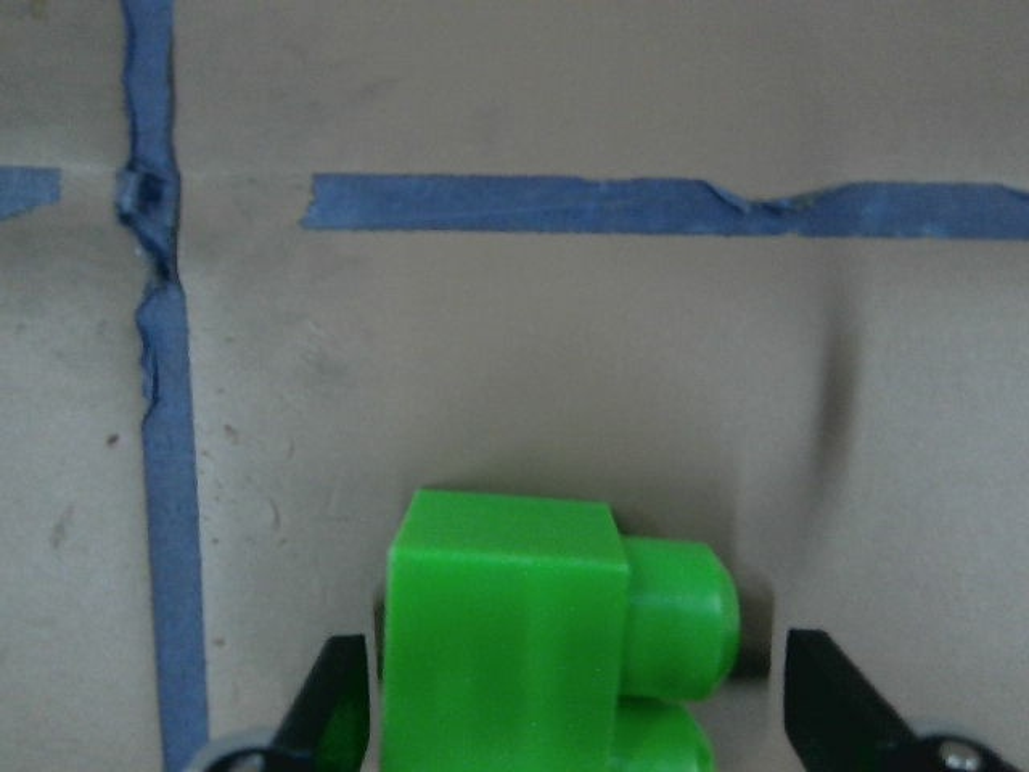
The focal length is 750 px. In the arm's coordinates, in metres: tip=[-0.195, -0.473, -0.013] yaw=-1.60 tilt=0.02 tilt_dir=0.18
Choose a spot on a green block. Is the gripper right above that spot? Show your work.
Green block: pixel (520, 599)
Where the gripper would land: (572, 655)
Gap right in the picture ~ -0.011 m
Gap up in the picture ~ 0.030 m
Picture right, in the arm's axes = (cos(yaw), sin(yaw)) = (cos(-1.60), sin(-1.60)) = (-0.029, -1.000)
Picture up, in the arm's axes = (-sin(yaw), cos(yaw)) = (1.000, -0.029)
Move = gap right * picture right + gap up * picture up = -0.011 * (-0.029, -1.000) + 0.030 * (1.000, -0.029) = (0.030, 0.010) m
Target = tip + move = (-0.195, -0.473) + (0.030, 0.010) = (-0.165, -0.463) m
Length of the move = sqrt(0.030**2 + 0.010**2) = 0.032 m
Lined up (within 0.02 m)? 0.032 >= 0.02, so no
